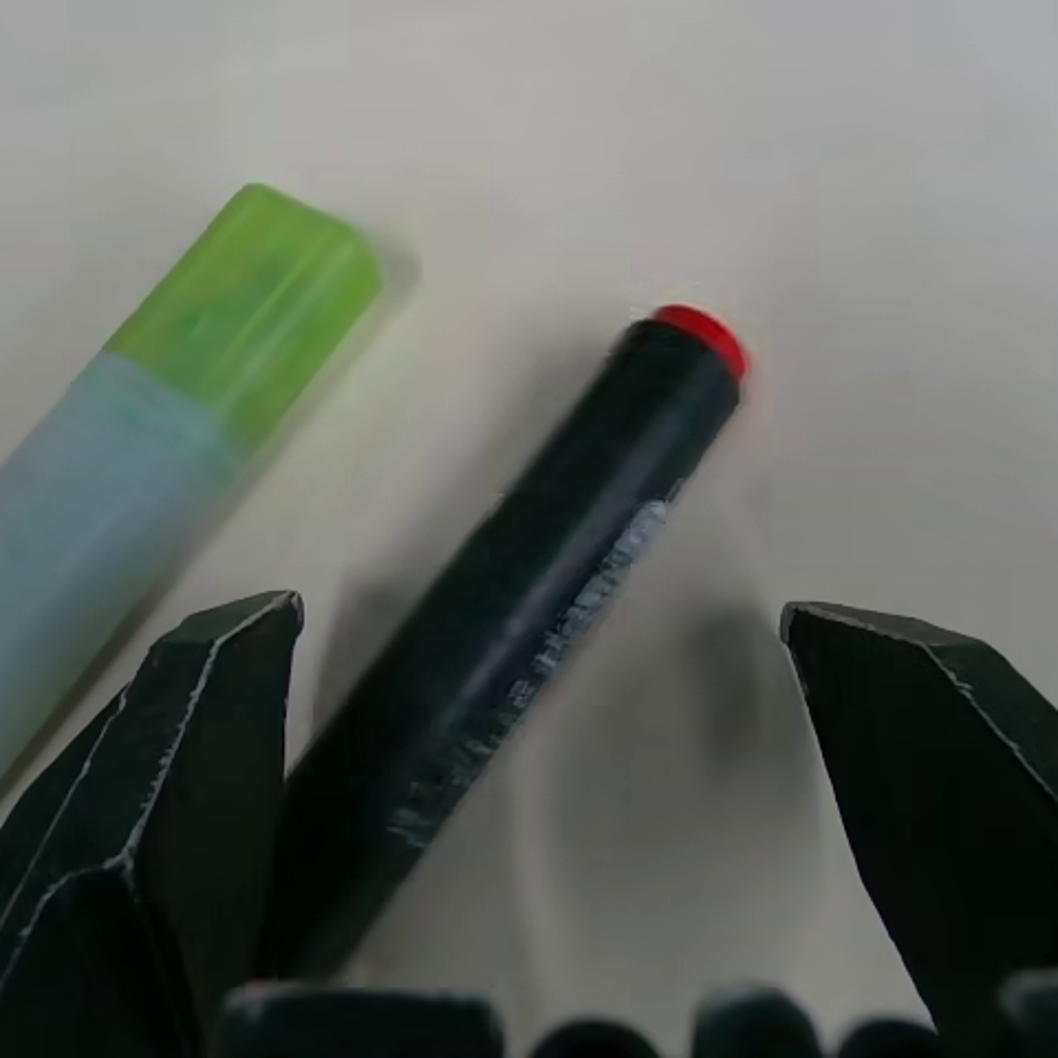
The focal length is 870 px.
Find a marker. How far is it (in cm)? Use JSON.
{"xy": [373, 787], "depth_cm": 9.6}
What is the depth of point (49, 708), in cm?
11.9
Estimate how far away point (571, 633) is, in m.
0.110
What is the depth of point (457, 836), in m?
0.115
